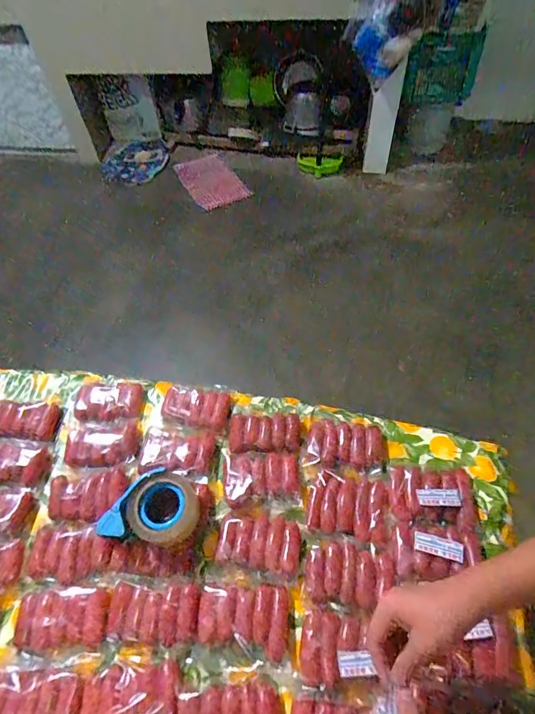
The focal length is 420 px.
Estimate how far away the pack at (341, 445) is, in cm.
75.2
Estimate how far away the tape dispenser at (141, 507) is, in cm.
67.3
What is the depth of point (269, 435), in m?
0.766
